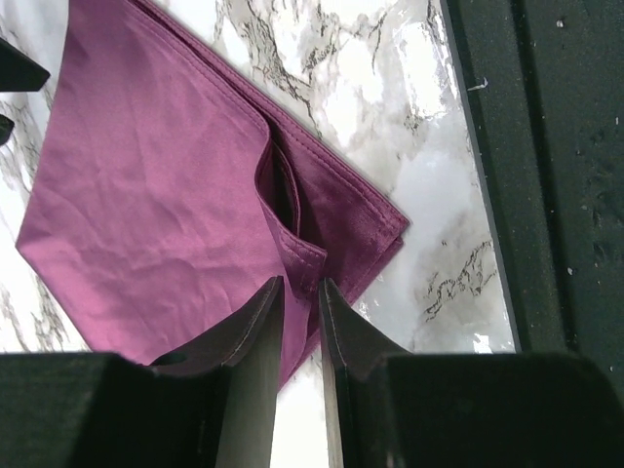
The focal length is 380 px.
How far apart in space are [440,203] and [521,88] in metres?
0.048

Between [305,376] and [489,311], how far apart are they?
10.1 centimetres

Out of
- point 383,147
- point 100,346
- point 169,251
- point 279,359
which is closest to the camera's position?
point 279,359

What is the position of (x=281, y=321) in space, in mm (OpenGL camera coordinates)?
(-12, -29, -133)

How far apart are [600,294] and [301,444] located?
0.546 feet

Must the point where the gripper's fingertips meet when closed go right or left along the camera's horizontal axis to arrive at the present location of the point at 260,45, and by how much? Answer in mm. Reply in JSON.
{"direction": "left", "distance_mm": 19}

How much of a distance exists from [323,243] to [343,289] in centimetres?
2.3

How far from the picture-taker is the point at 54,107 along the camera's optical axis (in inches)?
10.36

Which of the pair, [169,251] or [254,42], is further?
[169,251]

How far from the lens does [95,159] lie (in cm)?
26.2

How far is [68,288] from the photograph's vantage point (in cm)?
30.3

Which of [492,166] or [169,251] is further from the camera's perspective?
[169,251]

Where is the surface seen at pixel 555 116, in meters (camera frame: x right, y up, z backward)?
(0.080, 0.040, -0.125)

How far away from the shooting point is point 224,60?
7.47 inches

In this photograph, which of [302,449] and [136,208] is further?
[136,208]

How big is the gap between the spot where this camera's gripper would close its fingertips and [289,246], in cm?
2.7

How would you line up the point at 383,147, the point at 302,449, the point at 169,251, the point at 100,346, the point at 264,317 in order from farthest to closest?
the point at 100,346 > the point at 169,251 > the point at 302,449 > the point at 383,147 > the point at 264,317

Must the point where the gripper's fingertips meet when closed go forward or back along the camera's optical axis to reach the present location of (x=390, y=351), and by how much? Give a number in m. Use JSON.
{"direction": "back", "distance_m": 0.071}

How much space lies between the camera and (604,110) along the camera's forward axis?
11.8 cm

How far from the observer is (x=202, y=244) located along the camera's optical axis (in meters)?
0.221

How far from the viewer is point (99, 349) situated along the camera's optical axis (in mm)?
292

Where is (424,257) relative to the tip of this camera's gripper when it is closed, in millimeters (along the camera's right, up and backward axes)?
(52, 11, -8)

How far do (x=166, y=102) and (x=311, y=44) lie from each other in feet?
0.318

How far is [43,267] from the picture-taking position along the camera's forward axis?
313mm

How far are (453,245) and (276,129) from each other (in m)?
0.094

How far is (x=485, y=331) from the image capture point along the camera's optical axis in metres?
0.150

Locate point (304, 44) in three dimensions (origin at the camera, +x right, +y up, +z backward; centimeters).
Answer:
(-0.4, 8.5, -16.6)
